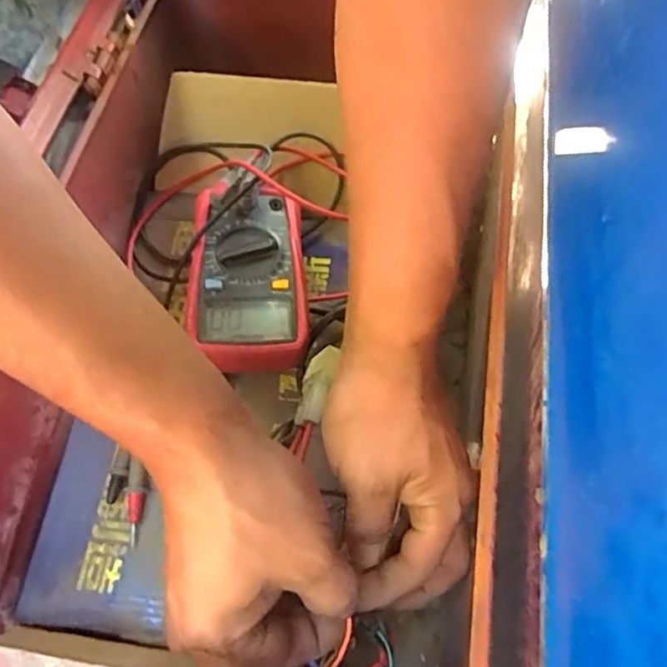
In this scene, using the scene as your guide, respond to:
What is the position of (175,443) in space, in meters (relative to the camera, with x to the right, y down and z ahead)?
(-0.063, 0.045, 0.250)

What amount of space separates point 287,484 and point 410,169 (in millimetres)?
153

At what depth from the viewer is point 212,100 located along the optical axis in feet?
1.555

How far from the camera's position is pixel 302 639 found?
11.55 inches

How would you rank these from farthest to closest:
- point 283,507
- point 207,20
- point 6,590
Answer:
point 207,20 → point 6,590 → point 283,507

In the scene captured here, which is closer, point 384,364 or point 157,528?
point 384,364

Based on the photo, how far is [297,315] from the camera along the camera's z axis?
15.68 inches

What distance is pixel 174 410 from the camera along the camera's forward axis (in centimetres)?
24.8

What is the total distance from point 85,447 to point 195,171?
0.219 metres

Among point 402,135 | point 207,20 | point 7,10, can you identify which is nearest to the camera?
point 402,135

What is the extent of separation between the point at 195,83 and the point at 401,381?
0.308 m

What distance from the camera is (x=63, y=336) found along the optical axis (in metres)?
0.237

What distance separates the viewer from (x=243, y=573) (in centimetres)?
25.3

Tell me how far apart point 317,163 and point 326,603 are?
0.309m

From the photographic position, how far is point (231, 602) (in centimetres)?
25.4

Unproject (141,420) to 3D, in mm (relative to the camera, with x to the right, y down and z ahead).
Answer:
(-74, 35, 244)

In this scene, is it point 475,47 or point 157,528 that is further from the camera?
point 157,528

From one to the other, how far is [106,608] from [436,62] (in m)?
0.345

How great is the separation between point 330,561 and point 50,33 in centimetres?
40.6

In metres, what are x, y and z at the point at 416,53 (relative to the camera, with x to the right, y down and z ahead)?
(0.037, -0.122, 0.277)

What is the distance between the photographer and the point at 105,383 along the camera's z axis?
0.239m

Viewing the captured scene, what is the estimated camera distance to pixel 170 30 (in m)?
0.497

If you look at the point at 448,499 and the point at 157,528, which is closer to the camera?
the point at 448,499
